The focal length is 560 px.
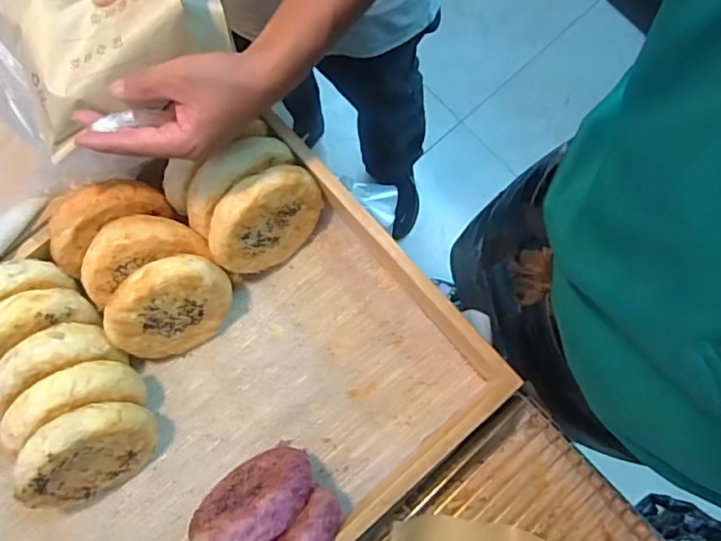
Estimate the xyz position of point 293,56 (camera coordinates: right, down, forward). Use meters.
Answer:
(-0.052, -0.164, 0.429)

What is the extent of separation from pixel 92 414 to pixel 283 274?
0.224 meters

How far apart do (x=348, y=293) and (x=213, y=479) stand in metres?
0.230

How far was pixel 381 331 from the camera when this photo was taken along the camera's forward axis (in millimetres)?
582

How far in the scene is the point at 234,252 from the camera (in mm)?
527

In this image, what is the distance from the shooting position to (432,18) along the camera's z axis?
2.379ft

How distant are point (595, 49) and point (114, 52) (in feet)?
4.463

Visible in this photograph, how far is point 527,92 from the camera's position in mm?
1470

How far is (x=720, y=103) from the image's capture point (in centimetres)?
21.9

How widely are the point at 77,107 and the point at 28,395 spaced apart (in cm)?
24.4

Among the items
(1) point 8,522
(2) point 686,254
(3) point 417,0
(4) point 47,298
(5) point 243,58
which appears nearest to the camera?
(2) point 686,254

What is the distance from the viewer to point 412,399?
0.572 metres

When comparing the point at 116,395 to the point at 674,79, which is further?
the point at 116,395

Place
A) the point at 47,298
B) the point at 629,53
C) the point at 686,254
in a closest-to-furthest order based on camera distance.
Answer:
the point at 686,254 → the point at 47,298 → the point at 629,53

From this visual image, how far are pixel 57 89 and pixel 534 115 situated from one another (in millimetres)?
1280

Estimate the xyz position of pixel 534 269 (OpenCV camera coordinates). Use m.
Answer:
(0.141, -0.001, 0.459)

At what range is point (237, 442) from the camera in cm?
56.4

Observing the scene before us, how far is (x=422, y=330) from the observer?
584 mm

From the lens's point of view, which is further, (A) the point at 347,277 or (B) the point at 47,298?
(A) the point at 347,277

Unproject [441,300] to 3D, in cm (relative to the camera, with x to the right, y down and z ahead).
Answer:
(7.4, 2.7, 51.3)

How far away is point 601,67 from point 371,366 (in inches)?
48.45

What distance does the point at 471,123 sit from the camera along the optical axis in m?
1.476

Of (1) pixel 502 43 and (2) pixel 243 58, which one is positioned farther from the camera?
(1) pixel 502 43
